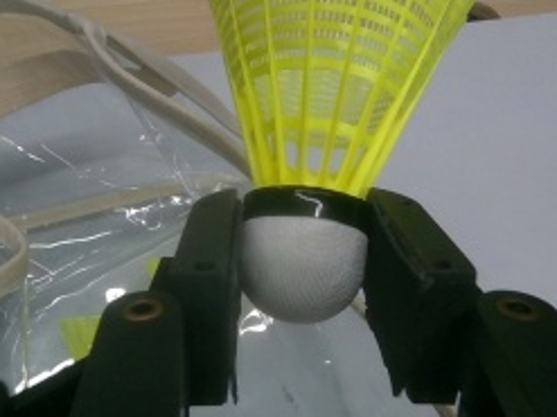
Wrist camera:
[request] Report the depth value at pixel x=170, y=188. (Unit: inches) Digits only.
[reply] 13.5
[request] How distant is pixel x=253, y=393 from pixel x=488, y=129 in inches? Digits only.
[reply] 12.1
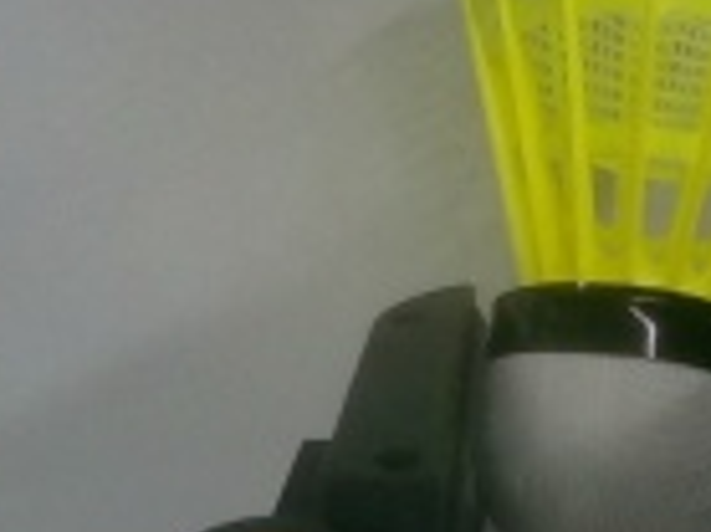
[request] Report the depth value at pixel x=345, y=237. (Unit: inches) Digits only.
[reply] 5.1
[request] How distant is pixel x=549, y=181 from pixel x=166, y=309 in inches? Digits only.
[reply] 2.1
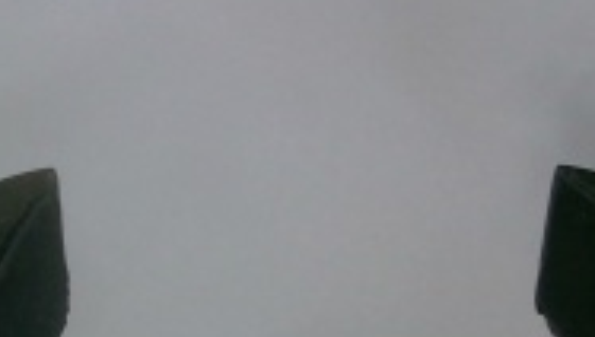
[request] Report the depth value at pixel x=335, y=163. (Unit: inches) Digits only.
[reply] 15.7
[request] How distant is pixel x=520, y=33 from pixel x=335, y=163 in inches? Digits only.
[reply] 8.2
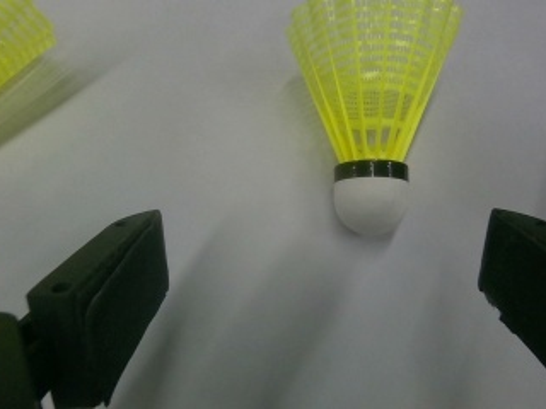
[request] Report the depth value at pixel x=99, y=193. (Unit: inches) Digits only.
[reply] 5.2
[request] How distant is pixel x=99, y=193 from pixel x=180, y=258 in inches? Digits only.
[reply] 1.5
